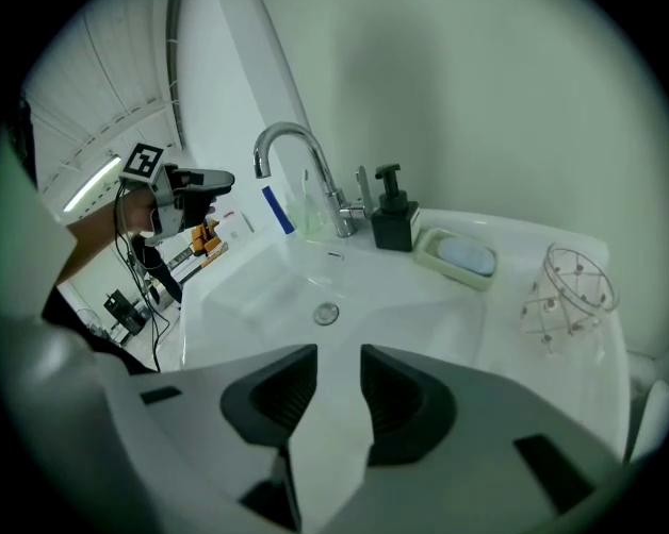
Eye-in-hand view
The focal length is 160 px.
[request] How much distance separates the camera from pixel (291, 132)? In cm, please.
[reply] Roughly 21.8 cm from the viewpoint.
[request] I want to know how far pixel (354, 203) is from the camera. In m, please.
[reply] About 0.311 m.
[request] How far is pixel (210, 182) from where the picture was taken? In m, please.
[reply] Maybe 0.212 m.
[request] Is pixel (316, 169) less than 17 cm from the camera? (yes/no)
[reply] No
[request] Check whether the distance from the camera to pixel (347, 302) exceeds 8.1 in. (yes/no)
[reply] Yes
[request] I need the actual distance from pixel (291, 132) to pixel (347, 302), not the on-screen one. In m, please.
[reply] I get 0.379 m.
